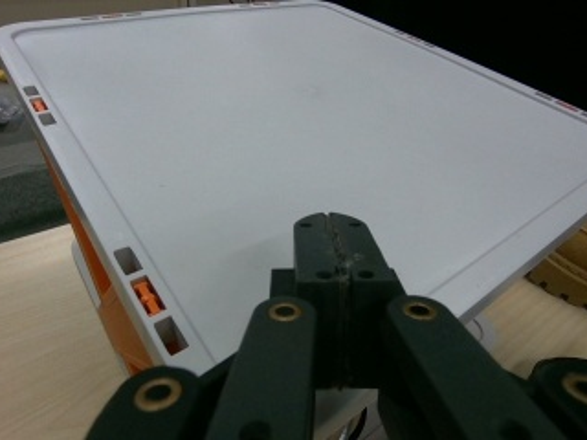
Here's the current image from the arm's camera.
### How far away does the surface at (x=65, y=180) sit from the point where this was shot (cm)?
12.9 centimeters

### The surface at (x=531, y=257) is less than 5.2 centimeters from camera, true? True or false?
false

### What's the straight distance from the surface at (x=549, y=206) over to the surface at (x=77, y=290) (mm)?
303 millimeters

